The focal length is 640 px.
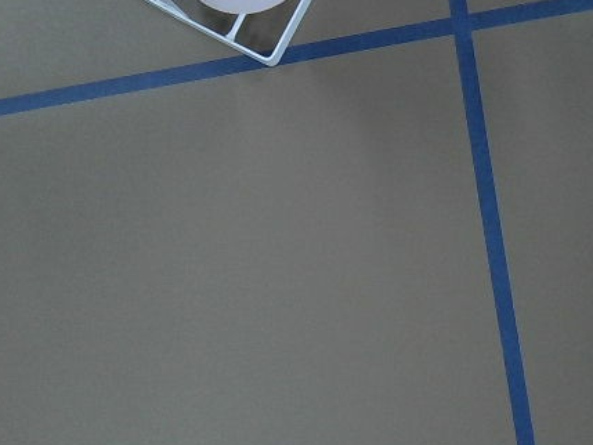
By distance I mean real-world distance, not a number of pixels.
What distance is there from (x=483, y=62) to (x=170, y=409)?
0.277m

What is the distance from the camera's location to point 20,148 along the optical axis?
0.411m

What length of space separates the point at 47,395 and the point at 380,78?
0.281m

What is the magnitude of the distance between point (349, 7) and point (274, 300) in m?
0.179

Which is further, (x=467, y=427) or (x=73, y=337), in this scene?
(x=73, y=337)

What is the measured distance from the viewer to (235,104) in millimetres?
389

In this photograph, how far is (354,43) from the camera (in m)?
0.377

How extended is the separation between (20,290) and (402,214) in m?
0.241

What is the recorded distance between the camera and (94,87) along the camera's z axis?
1.321 feet

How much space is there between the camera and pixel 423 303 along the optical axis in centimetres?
37.0

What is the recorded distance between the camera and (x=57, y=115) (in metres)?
0.407

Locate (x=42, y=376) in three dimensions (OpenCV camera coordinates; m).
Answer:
(-0.157, 0.095, 0.408)

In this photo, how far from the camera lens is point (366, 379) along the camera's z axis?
37.5 centimetres

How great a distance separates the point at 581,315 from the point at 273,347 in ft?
0.588

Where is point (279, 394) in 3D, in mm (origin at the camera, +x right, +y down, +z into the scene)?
(-10, 102, 384)

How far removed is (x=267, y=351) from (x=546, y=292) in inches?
6.55

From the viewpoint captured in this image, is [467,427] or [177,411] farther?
[177,411]

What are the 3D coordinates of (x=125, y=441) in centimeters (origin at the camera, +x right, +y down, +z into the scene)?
(-10.4, 13.4, 39.9)

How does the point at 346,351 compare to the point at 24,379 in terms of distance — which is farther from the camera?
the point at 24,379

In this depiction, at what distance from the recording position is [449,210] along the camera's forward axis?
368 millimetres

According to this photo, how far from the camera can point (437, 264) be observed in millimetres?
369
